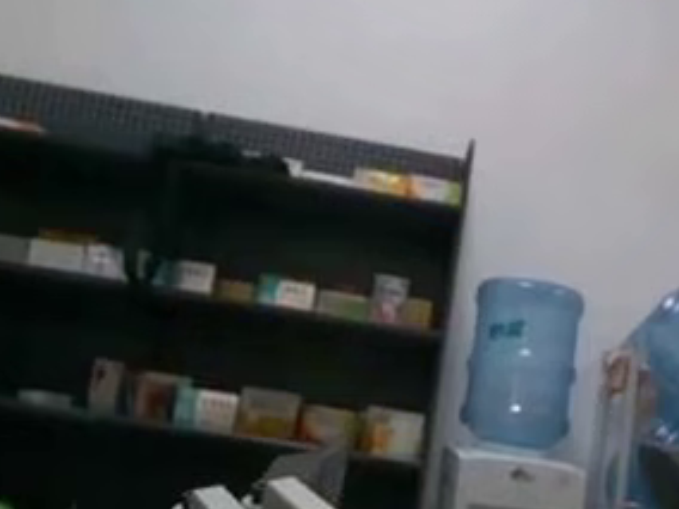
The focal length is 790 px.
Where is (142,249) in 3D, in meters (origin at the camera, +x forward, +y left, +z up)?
(1.935, 0.449, 0.010)

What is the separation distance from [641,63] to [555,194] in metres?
0.483

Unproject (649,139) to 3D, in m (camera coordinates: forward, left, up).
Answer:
(2.195, -0.906, 0.337)

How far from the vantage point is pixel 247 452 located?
208.9 cm

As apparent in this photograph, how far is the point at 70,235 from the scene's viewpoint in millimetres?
2049

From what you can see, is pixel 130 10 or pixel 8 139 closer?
pixel 8 139

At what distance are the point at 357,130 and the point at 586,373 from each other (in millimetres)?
939

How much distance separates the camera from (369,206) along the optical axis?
202.6 centimetres

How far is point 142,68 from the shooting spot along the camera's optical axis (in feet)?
7.543

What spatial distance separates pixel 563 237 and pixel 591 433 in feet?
1.813

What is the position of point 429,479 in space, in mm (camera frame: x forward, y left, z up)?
(2002, -235, -579)

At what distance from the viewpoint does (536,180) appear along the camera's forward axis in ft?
7.216

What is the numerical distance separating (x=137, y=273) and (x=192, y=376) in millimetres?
423

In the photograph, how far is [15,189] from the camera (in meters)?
2.231

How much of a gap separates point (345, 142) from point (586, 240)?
736mm

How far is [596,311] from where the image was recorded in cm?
213.7

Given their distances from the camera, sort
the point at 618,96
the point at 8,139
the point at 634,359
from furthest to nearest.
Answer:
the point at 618,96, the point at 8,139, the point at 634,359

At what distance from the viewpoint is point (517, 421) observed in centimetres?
181.5

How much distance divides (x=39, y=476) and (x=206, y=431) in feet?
1.690

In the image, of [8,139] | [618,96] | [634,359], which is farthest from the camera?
[618,96]

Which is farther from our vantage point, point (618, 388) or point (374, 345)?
point (374, 345)

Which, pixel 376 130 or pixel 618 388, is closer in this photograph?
pixel 618 388

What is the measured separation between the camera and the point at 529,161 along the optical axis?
2.208 metres
